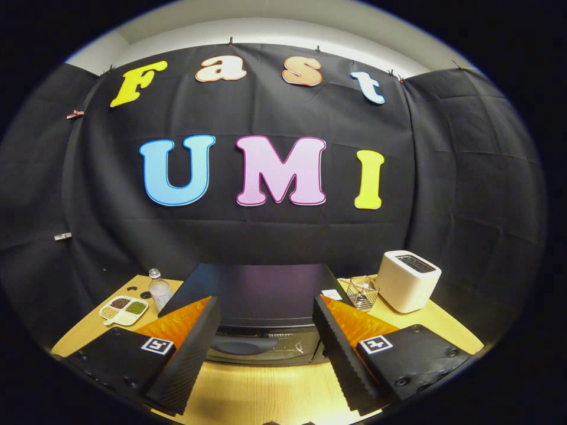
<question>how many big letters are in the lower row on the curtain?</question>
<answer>There are three letters in the lower row.</answer>
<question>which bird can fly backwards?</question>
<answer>Hummingbirds can fly backwards.</answer>
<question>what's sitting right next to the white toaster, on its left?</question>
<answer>a small wire basket</answer>
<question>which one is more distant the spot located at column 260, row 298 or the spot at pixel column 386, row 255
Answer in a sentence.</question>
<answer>Of the spot located at column 260, row 298 and the spot at pixel column 386, row 255, the camera is farther from the spot at pixel column 386, row 255.</answer>
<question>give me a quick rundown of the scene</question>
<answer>Fisheye view of a wooden table in front of a black curtain decorated with colorful letters. A large dark box-shaped appliance sits in the middle, with a few kitchen items on either side. Two gripper fingers with orange parts reach in from the bottom.</answer>
